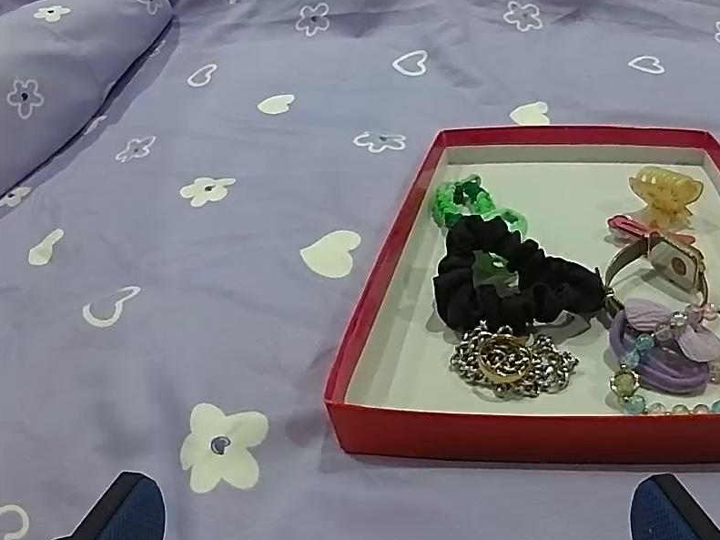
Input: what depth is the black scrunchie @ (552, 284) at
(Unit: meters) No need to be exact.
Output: About 0.26 meters.
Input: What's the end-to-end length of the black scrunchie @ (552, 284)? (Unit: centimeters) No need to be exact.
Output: About 8 centimeters.
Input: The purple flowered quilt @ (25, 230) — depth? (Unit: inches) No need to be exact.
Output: About 16 inches.
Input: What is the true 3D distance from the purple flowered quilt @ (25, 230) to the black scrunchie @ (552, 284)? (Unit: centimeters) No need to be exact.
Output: About 42 centimeters.
